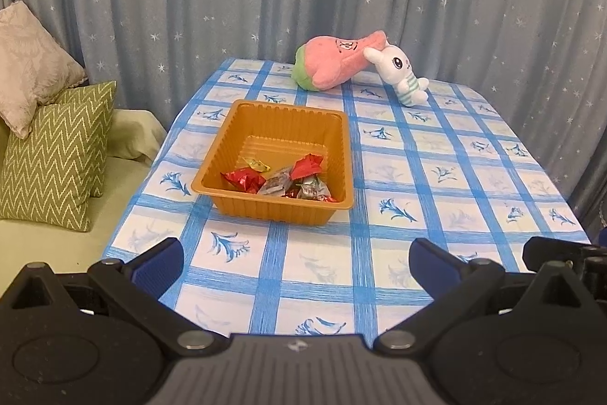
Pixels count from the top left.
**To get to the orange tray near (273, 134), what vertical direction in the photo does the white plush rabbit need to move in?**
Down

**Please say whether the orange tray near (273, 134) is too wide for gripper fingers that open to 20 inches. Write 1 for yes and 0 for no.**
0

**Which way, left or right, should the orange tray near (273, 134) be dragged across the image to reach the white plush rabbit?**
Right

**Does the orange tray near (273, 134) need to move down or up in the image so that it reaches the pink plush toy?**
Up

